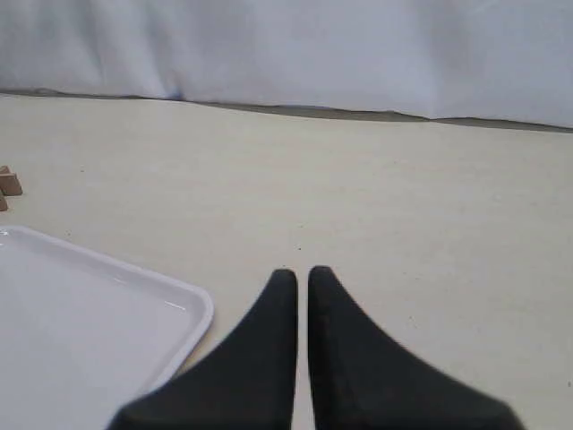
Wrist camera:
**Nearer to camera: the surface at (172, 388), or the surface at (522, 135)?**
Of the surface at (172, 388) and the surface at (522, 135), nearest the camera position is the surface at (172, 388).

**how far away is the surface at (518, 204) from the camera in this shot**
The surface at (518, 204) appears at a camera distance of 474 millimetres.

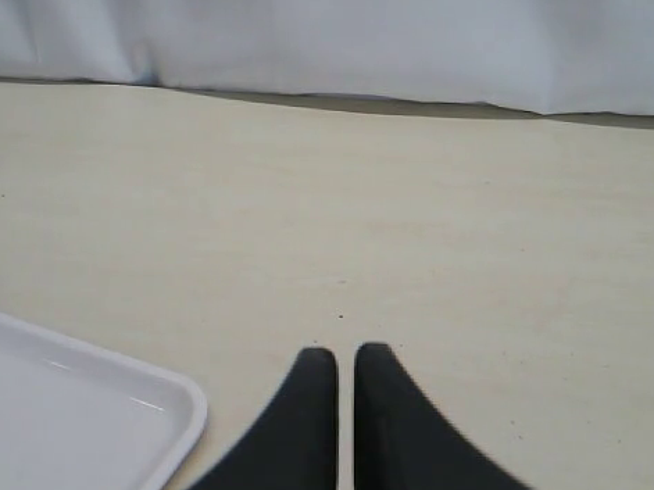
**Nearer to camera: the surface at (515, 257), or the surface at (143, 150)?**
Of the surface at (515, 257) and the surface at (143, 150), nearest the camera position is the surface at (515, 257).

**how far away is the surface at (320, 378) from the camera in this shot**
The surface at (320, 378) appears at a camera distance of 102 millimetres.

